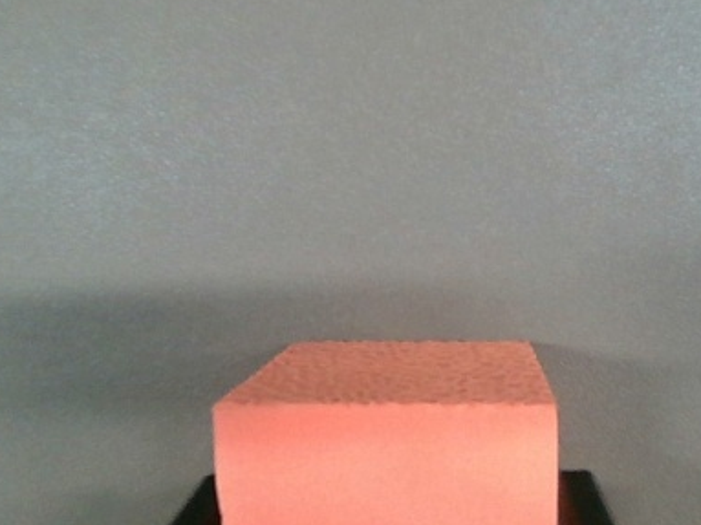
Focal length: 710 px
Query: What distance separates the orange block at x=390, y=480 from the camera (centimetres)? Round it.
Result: 12
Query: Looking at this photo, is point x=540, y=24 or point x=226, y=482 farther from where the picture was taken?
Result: point x=540, y=24
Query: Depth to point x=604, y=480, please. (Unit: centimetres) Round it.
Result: 17
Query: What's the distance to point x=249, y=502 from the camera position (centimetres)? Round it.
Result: 13
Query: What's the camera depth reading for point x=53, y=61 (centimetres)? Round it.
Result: 19
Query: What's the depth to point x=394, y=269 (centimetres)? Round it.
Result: 18
